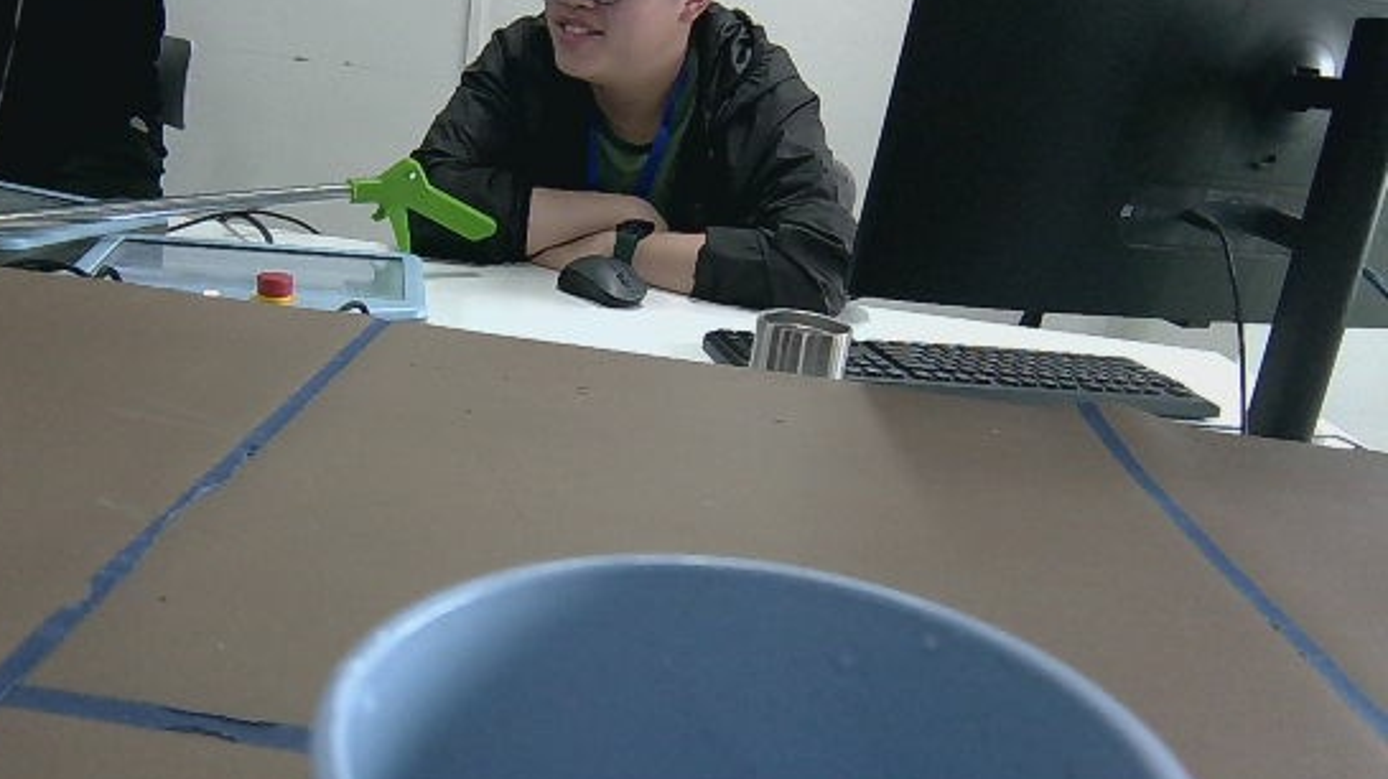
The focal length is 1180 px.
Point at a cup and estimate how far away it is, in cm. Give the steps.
Position in the image: (795, 342)
Edges: (755, 337), (846, 348)
Size in the image = sqrt((846 - 755)^2 + (348 - 337)^2) = 92 px
Physical size: about 5.5 cm
Distance = focal length * physical size / size in the image = 1180 * 5.5 / 92 = 70.5 cm
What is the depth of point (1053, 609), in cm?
42.4
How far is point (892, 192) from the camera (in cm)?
71.5
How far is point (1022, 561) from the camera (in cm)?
46.3
